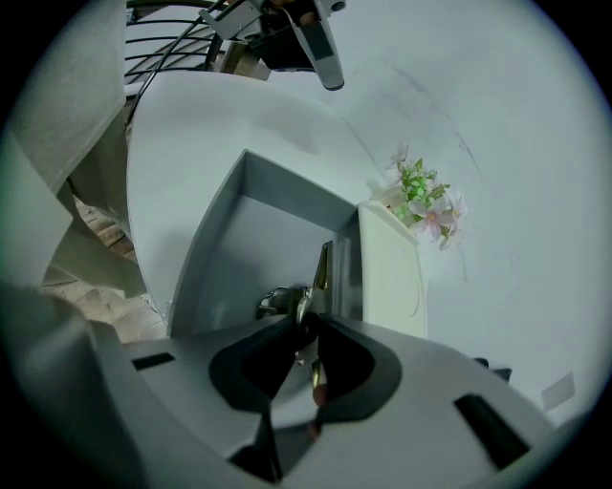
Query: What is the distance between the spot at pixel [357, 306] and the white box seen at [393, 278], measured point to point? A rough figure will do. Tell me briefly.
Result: I get 5 cm.
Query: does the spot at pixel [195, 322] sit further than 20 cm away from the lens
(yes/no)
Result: no
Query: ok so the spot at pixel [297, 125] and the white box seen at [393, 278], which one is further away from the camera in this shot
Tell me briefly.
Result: It would be the spot at pixel [297, 125].
